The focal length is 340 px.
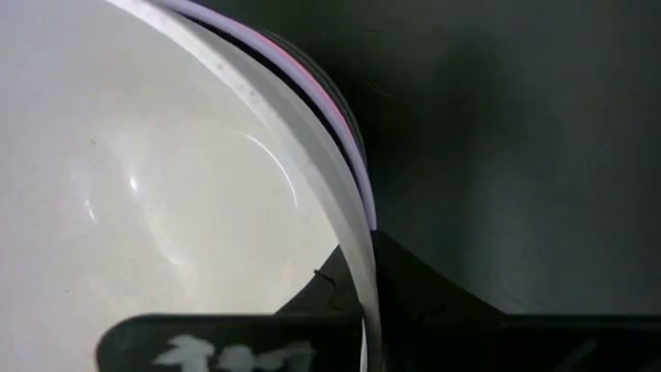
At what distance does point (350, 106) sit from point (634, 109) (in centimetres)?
14.9

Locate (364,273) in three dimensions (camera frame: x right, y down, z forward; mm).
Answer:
(8, 19, 77)

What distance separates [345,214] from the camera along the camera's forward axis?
7.6 centimetres

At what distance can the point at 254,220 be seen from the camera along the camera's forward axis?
14.2 centimetres

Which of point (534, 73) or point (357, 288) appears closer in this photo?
point (357, 288)

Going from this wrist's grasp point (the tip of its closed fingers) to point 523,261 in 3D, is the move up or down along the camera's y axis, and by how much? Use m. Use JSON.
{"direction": "down", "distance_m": 0.028}

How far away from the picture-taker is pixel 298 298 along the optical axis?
0.211 ft

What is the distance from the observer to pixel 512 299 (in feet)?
0.722

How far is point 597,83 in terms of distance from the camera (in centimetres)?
17.0

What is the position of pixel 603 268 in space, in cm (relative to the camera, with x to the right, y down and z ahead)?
(16.2, 4.7, 19.7)

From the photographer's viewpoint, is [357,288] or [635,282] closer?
[357,288]

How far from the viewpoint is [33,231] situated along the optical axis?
0.431ft

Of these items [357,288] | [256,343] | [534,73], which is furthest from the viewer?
[534,73]

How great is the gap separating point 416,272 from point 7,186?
0.152 metres

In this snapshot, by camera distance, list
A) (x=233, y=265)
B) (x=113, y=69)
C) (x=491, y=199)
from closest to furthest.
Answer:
(x=113, y=69), (x=233, y=265), (x=491, y=199)

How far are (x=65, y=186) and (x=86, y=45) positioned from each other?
58 mm

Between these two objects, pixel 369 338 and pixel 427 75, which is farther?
pixel 427 75

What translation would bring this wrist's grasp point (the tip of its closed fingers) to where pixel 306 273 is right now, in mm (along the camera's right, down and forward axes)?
(-20, 15, 23)

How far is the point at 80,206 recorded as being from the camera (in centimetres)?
13.8

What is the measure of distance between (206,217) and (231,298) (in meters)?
0.037

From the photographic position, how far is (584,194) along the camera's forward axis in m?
0.188

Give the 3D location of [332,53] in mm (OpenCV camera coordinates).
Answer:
(1, -83, 205)

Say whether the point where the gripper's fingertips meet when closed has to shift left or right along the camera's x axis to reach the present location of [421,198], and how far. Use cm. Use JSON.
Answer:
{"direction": "right", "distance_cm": 4.8}

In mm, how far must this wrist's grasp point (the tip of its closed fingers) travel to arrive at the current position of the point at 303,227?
32

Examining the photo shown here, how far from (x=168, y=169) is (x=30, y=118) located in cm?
5.0

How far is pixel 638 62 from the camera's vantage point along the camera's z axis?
0.163 metres

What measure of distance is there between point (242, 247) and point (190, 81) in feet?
0.228
